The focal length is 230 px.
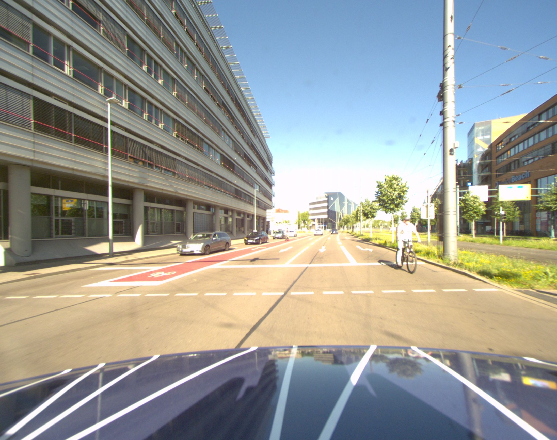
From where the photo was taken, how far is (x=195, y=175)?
22547 mm

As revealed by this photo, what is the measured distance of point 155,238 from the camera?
18.6 metres

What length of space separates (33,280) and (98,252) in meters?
5.46

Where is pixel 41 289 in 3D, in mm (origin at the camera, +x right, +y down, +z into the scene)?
(-7192, 2146, 7565)

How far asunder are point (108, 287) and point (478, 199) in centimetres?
3620

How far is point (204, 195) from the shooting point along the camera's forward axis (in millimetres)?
23815

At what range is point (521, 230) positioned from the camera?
43.2m

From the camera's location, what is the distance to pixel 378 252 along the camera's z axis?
1464 cm

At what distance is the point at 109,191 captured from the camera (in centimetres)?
1352

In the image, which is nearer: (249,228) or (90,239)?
(90,239)

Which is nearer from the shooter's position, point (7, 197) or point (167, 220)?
point (7, 197)

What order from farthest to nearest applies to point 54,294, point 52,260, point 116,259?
1. point 116,259
2. point 52,260
3. point 54,294

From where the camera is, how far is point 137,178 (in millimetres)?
15811

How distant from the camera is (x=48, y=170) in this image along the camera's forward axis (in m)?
11.4

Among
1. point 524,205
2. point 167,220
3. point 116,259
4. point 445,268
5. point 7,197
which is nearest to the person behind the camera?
point 445,268

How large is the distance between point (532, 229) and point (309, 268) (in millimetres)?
55061

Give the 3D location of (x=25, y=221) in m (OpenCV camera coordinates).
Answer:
(-10.78, 0.09, 10.81)

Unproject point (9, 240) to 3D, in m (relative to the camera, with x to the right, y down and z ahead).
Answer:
(-11.18, 0.89, 10.56)

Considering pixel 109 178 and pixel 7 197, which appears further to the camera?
pixel 109 178

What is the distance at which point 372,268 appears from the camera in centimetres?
906

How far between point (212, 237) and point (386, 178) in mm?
14524

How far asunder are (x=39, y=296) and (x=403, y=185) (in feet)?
67.3

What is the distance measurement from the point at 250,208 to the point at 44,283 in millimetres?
31999
